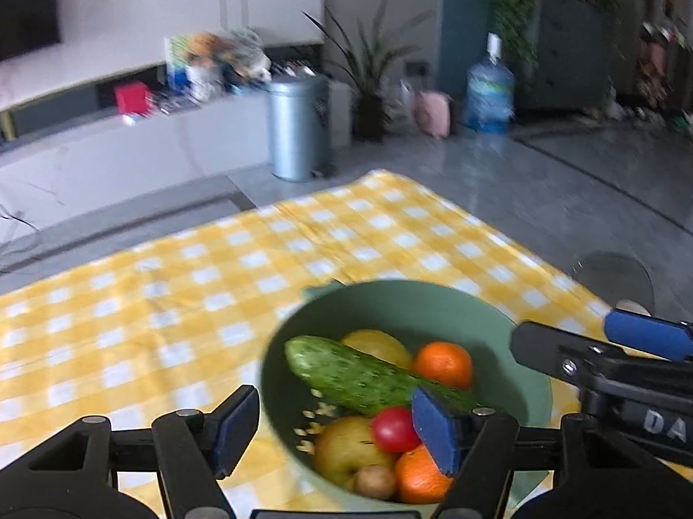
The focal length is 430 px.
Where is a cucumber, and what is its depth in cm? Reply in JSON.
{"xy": [362, 376], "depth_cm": 26.2}
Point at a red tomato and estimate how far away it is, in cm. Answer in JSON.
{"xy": [394, 428], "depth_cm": 23.6}
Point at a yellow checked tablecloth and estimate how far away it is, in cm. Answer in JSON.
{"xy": [102, 322], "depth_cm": 41.8}
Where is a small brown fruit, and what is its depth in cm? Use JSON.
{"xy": [375, 480], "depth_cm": 21.6}
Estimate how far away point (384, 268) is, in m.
0.493
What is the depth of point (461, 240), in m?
0.543
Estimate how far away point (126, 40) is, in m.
1.383
